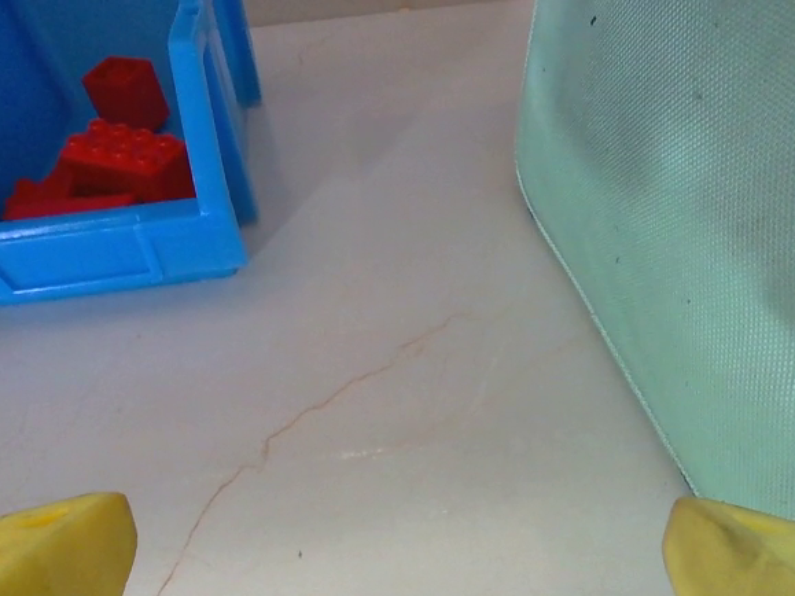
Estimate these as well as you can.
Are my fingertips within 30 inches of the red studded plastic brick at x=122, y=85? Yes.
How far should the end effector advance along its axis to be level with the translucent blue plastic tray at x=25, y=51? 12.4 inches.
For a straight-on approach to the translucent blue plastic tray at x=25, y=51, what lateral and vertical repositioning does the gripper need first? Left 9.5 inches, up 3.1 inches.
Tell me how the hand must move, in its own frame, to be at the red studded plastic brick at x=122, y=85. Left 6.8 inches, up 2.3 inches, forward 11.7 inches.
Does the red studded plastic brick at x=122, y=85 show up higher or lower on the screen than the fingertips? Higher.
